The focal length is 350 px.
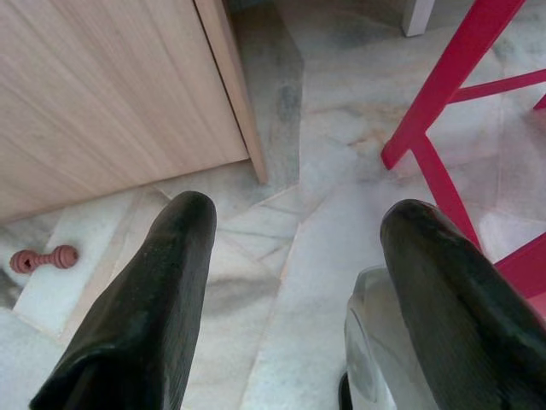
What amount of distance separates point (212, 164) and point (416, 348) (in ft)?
1.627

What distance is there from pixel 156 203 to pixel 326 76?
1.451 feet

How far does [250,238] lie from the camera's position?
0.605 metres

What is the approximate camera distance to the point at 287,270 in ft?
1.887

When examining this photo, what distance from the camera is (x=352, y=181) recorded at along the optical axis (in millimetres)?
626

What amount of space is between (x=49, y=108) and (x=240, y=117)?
21.4 centimetres

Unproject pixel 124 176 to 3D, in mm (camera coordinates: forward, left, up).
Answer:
(533, 230, 39)

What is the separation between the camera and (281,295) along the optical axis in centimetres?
56.1

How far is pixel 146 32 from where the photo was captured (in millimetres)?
319

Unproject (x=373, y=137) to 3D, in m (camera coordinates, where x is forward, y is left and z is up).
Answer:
(0.660, -0.189, 0.121)

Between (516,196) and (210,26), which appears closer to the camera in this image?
(210,26)

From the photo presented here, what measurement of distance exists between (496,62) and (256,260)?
2.091 feet

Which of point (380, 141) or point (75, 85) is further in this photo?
point (380, 141)

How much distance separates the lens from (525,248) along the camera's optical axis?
332 millimetres

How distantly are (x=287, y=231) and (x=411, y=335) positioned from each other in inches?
20.38

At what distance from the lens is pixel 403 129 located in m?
0.546

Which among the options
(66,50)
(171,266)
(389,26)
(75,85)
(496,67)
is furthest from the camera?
(389,26)

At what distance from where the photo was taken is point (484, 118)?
0.644 metres

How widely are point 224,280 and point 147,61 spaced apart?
361mm

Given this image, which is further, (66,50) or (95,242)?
(95,242)

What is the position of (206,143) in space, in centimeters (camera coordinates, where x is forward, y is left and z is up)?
(49.4, 9.5, 8.3)

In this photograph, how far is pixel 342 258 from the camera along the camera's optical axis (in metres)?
0.572

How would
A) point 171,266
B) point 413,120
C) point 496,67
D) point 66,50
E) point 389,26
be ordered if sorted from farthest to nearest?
1. point 389,26
2. point 496,67
3. point 413,120
4. point 66,50
5. point 171,266
